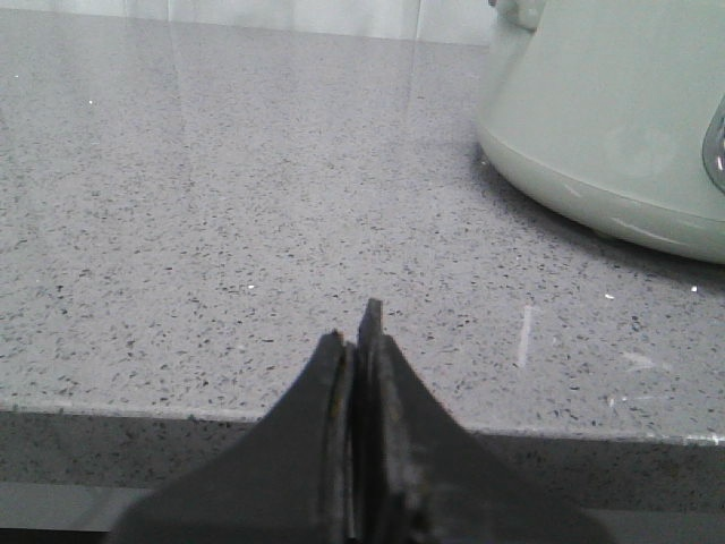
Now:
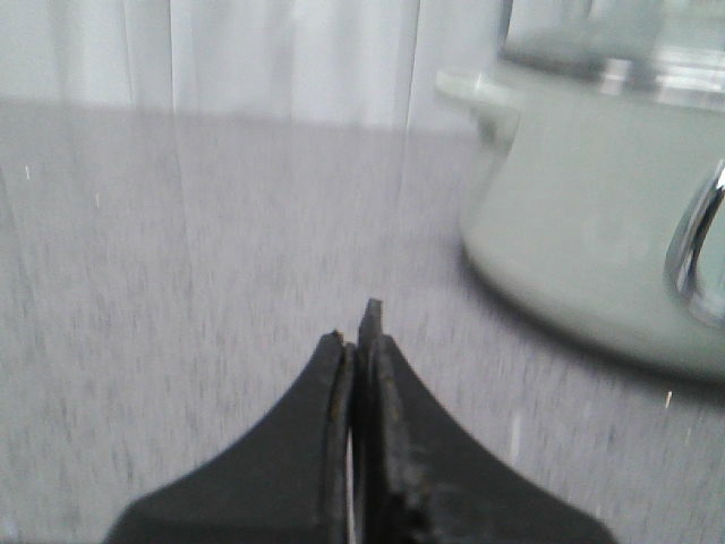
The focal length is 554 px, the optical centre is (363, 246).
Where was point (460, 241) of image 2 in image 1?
[475, 145]
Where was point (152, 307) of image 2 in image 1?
[151, 205]
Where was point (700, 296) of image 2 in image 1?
out of view
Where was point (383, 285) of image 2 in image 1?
[393, 185]
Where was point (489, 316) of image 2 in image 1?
[505, 215]
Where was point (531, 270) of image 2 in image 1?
[553, 160]
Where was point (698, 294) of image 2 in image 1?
out of view
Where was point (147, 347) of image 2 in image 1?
[148, 241]
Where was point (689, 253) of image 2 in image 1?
out of view
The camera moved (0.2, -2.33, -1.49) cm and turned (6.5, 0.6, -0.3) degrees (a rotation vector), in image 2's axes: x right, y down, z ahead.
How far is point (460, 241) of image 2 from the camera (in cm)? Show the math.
In image 1: (475, 145)
Lens distortion: small
With the camera's turn undone = (475, 145) rotated by (-6.5, -0.6, 0.3) degrees = (468, 210)
Parallax in y = 210 - 241 = -31 px
Pixels from centre = 210 - 246 = -36 px
Depth = (focal length × move down - pixels from centre × move ahead) / parallax = (554 × (-2.33) - (-36) × (-1.49)) / (-31) = (-1290.82 - 53.64) / (-31) = -1344.46 / (-31) = 43.4 cm
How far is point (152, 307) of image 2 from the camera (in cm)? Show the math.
In image 1: (151, 205)
Lens distortion: small
With the camera's turn undone = (151, 205) rotated by (-6.5, -0.6, 0.3) degrees = (145, 267)
Parallax in y = 267 - 307 = -40 px
Pixels from centre = 267 - 246 = 21 px
Depth = (focal length × move down - pixels from centre × move ahead) / parallax = (554 × (-2.33) - 21 × (-1.49)) / (-40) = (-1290.82 - (-31.29)) / (-40) = -1259.53 / (-40) = 31.5 cm
